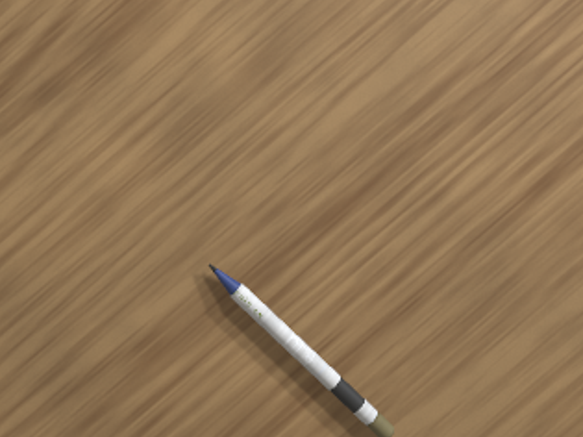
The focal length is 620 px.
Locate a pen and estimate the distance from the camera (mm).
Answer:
(306, 356), 289 mm

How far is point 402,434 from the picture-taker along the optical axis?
30.3 centimetres

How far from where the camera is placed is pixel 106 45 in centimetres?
28.1

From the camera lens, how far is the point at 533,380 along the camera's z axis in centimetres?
30.8

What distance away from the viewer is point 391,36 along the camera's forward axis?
29.3cm

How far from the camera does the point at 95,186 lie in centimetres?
28.4

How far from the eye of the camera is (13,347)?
0.28 m

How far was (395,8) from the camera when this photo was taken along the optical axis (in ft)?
0.96

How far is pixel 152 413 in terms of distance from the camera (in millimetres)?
292
